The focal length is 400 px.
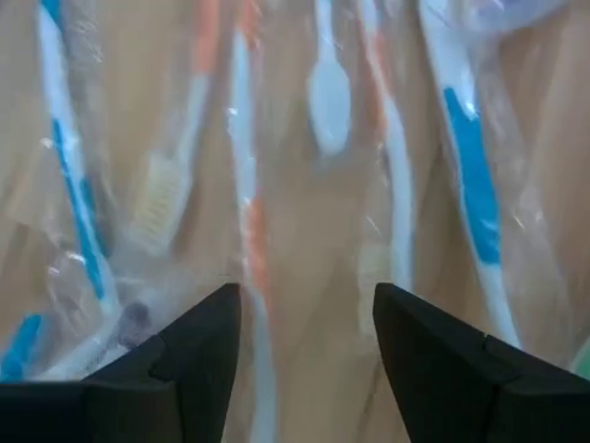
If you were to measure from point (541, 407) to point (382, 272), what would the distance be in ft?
0.27

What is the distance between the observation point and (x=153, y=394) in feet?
0.15

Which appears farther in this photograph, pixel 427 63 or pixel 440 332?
pixel 427 63

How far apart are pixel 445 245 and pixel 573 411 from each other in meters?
0.09

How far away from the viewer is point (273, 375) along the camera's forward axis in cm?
12.4

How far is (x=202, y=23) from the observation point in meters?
0.15

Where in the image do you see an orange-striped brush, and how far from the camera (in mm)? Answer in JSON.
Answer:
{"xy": [250, 222], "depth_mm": 134}

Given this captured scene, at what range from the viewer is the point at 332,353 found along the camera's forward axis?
0.13 m

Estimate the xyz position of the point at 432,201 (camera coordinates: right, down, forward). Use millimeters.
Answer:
(47, -7, 140)

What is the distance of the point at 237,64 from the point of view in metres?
0.15

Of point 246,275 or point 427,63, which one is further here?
point 427,63

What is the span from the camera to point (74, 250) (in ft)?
0.42

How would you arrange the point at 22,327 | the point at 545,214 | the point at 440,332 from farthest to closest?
the point at 545,214
the point at 22,327
the point at 440,332

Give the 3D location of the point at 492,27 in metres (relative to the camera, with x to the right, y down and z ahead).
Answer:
(0.075, -0.074, 0.155)

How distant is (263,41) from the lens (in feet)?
0.49

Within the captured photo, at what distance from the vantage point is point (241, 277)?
0.427ft

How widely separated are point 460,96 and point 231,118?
3.26 inches

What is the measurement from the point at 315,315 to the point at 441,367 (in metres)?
0.06
